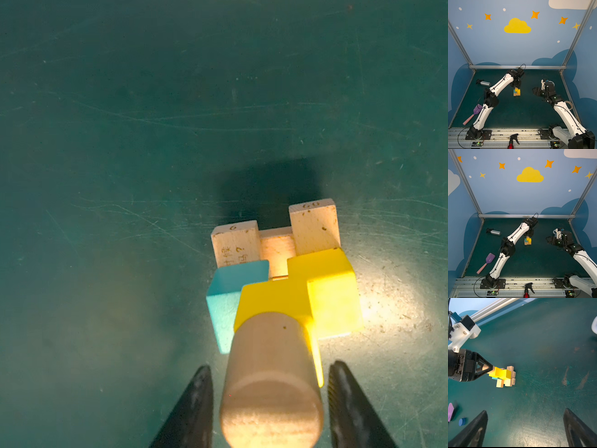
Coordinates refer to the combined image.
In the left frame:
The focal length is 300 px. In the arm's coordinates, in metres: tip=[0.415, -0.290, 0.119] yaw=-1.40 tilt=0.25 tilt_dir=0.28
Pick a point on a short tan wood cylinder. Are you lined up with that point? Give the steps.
Short tan wood cylinder: pixel (270, 341)
Where the gripper would land: (265, 380)
Error right in the picture ≈ 0.001 m
Error up in the picture ≈ 0.013 m
Picture right, in the arm's axes = (cos(yaw), sin(yaw)) = (cos(-1.40), sin(-1.40)) = (0.170, -0.985)
Picture up, in the arm's axes = (-sin(yaw), cos(yaw)) = (0.985, 0.170)
Move = error right · picture right + error up · picture up = 0.001 · (0.170, -0.985) + 0.013 · (0.985, 0.170) = (0.013, 0.001) m
Goal = tip + move = (0.415, -0.290) + (0.013, 0.001) = (0.428, -0.289) m
Length of the move = √(0.013² + 0.001²) = 0.013 m
Lined up (within 0.02 m)? 0.013 < 0.02, so yes
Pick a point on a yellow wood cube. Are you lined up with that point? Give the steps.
Yellow wood cube: pixel (332, 294)
Where the gripper would land: (265, 380)
Error right in the picture ≈ 0.030 m
Error up in the picture ≈ 0.001 m
Picture right, in the arm's axes = (cos(yaw), sin(yaw)) = (cos(-1.40), sin(-1.40)) = (0.170, -0.985)
Picture up, in the arm's axes = (-sin(yaw), cos(yaw)) = (0.985, 0.170)
Move = error right · picture right + error up · picture up = 0.030 · (0.170, -0.985) + 0.001 · (0.985, 0.170) = (0.006, -0.029) m
Goal = tip + move = (0.415, -0.290) + (0.006, -0.029) = (0.421, -0.319) m
Length of the move = √(0.006² + (-0.029)²) = 0.030 m
Lined up (within 0.02 m)? 0.030 ≥ 0.02, so no
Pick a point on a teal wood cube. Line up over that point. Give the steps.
Teal wood cube: pixel (230, 296)
Where the gripper would land: (265, 380)
Error right in the picture ≈ -0.017 m
Error up in the picture ≈ 0.000 m
Picture right, in the arm's axes = (cos(yaw), sin(yaw)) = (cos(-1.40), sin(-1.40)) = (0.170, -0.985)
Picture up, in the arm's axes = (-sin(yaw), cos(yaw)) = (0.985, 0.170)
Move = error right · picture right + error up · picture up = -0.017 · (0.170, -0.985) + 0.000 · (0.985, 0.170) = (-0.003, 0.017) m
Goal = tip + move = (0.415, -0.290) + (-0.003, 0.017) = (0.412, -0.273) m
Length of the move = √((-0.003)² + 0.017²) = 0.017 m
Lined up already (within 0.02 m)? 0.017 < 0.02, so yes
